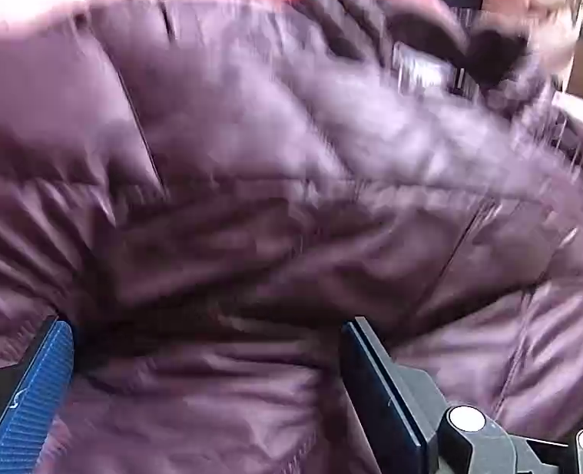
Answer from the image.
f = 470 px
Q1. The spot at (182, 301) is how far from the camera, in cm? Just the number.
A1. 11.8

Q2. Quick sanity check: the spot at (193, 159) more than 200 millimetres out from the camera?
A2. no

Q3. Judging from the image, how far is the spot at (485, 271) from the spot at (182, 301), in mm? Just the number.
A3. 94

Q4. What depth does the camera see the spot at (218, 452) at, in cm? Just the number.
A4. 9.9

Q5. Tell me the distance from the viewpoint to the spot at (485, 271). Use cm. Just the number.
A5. 14.3

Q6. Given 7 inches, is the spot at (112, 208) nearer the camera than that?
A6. yes

